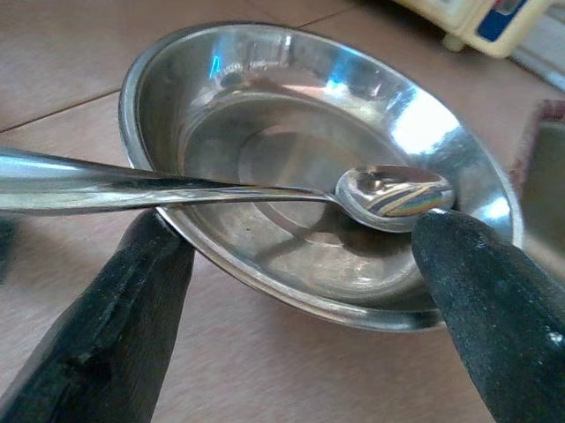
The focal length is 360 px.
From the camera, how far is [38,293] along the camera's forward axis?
11.4cm

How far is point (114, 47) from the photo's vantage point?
0.634ft

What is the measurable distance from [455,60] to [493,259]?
0.29m

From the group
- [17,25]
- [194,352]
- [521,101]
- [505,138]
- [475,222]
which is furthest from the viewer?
[521,101]

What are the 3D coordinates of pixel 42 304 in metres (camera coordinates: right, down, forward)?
(-0.077, 0.030, 0.113)

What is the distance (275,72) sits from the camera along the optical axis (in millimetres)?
189

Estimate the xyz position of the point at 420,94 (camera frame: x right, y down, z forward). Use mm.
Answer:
(74, -63, 195)

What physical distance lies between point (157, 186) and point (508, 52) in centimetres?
31.0

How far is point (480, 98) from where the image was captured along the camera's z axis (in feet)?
0.93

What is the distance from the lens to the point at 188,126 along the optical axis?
15.4 centimetres

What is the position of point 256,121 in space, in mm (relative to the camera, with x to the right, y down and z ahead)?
(-14, -45, 179)

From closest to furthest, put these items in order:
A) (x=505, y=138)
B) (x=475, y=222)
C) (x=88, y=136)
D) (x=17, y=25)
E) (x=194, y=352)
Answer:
(x=475, y=222), (x=194, y=352), (x=88, y=136), (x=17, y=25), (x=505, y=138)

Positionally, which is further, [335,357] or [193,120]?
[193,120]

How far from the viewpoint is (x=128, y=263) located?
0.228ft

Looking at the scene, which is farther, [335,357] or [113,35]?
[113,35]

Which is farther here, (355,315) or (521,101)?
(521,101)

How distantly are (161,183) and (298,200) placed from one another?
70 mm

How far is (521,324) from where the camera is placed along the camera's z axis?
0.202 feet

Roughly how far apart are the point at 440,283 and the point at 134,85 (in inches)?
4.36

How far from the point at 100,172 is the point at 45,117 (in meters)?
0.11

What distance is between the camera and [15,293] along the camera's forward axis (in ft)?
0.37

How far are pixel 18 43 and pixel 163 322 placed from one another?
0.587ft

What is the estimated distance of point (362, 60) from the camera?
0.20m
